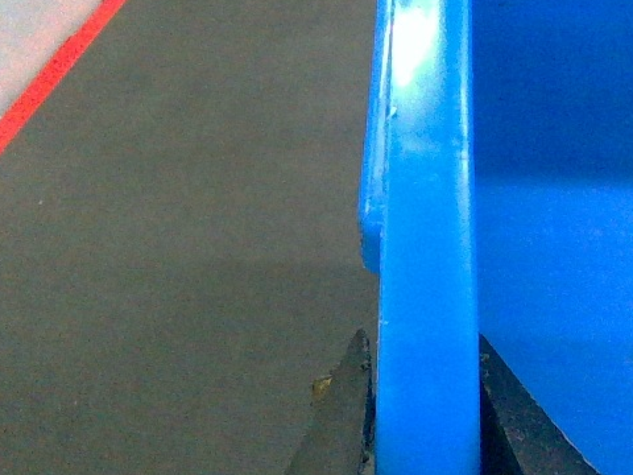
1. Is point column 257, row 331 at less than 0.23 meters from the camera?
No
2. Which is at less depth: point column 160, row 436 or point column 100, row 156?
Point column 160, row 436
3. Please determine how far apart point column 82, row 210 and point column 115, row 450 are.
0.282 meters
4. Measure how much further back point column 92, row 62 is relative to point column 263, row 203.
0.252 meters
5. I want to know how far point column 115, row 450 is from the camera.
0.400 meters
